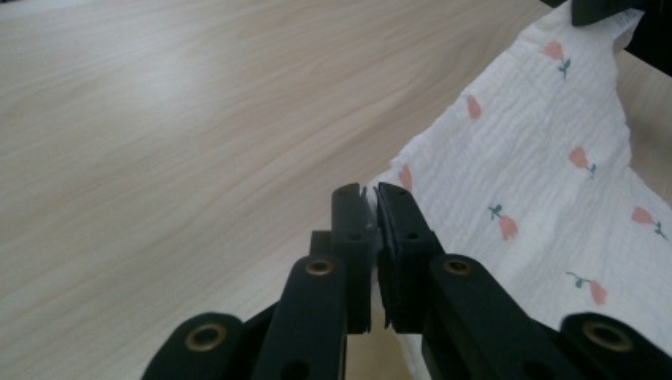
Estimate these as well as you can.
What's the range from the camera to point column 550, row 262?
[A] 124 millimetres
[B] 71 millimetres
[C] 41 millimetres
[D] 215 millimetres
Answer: [D]
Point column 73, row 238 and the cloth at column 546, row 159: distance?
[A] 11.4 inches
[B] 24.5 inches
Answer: [A]
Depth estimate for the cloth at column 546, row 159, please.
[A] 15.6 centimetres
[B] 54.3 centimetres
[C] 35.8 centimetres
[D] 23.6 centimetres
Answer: [D]
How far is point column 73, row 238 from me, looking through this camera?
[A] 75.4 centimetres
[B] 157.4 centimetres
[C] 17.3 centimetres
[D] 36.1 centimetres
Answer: [C]
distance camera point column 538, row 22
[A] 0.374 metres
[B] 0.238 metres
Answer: [B]
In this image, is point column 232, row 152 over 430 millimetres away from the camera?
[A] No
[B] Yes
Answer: [A]
